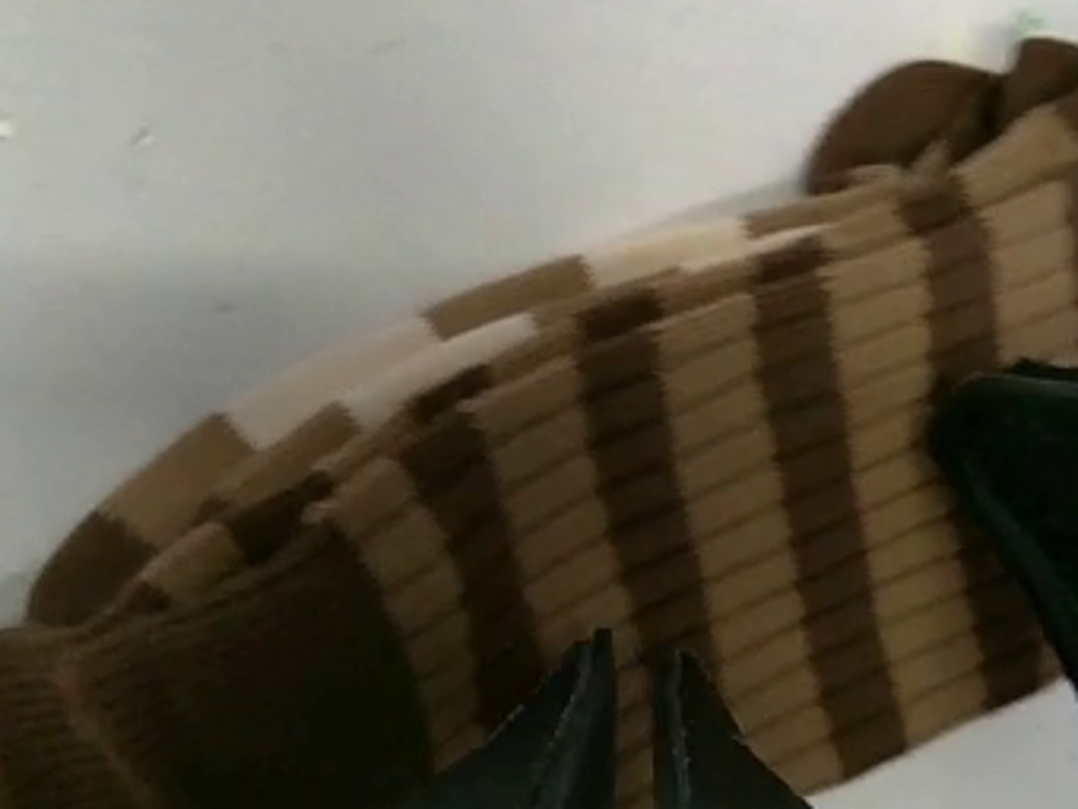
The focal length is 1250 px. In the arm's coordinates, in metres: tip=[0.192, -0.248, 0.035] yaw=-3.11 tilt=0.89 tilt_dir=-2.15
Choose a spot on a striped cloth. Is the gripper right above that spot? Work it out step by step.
Striped cloth: at (648, 436)
Going straight down, the gripper lands at: (599, 655)
Offset right in the picture ≈ 0.005 m
Offset up in the picture ≈ 0.028 m
Picture right, in the arm's axes = (cos(yaw), sin(yaw)) = (cos(-3.11), sin(-3.11)) = (-1.000, -0.032)
Picture up, in the arm's axes = (-sin(yaw), cos(yaw)) = (0.032, -1.000)
Move = offset right × picture right + offset up × picture up = 0.005 × (-1.000, -0.032) + 0.028 × (0.032, -1.000) = (-0.004, -0.028) m
Goal = tip + move = (0.192, -0.248) + (-0.004, -0.028) = (0.188, -0.276) m
Length of the move = √((-0.004)² + (-0.028)²) = 0.028 m
Lined up (within 0.02 m)? 0.028 ≥ 0.02, so no
